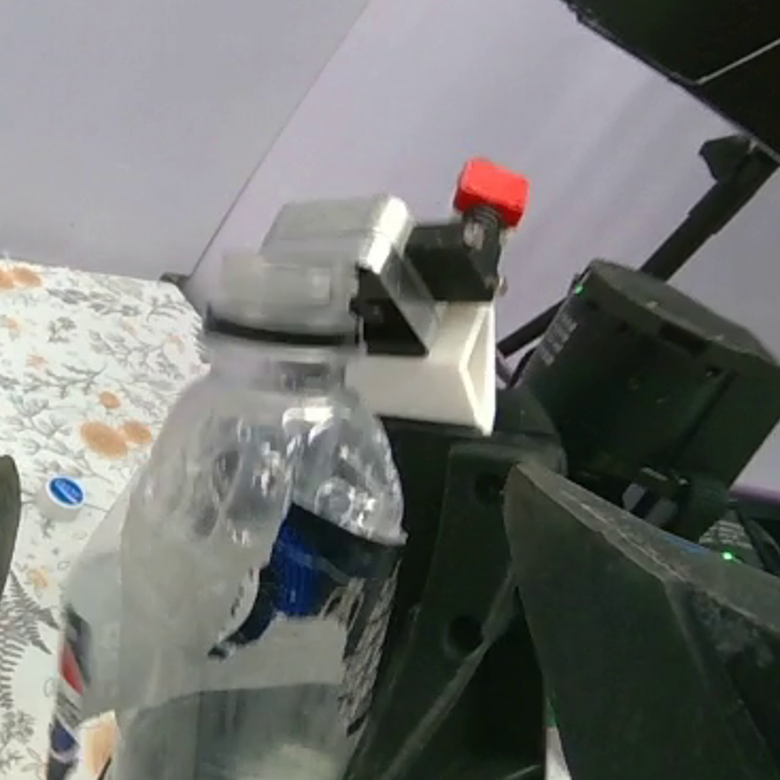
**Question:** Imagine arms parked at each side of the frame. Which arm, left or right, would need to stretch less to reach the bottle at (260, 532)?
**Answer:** left

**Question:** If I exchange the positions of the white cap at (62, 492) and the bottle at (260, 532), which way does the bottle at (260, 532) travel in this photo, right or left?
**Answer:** left

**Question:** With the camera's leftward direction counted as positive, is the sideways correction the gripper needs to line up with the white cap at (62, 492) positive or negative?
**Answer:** positive

